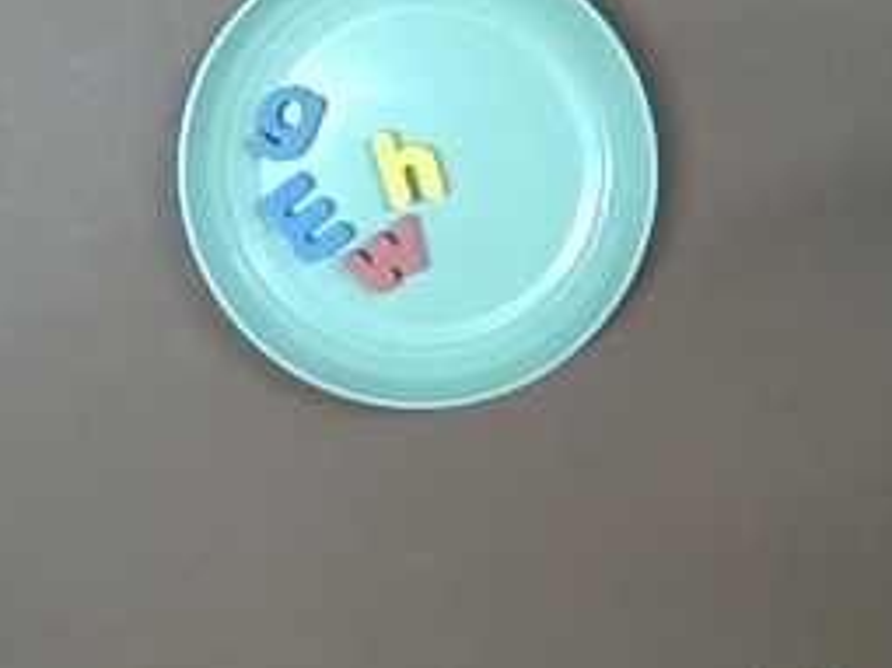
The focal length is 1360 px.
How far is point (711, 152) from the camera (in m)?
0.58
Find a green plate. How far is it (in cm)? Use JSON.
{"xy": [446, 43], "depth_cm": 57.7}
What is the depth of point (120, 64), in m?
0.59
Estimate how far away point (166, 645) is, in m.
0.62
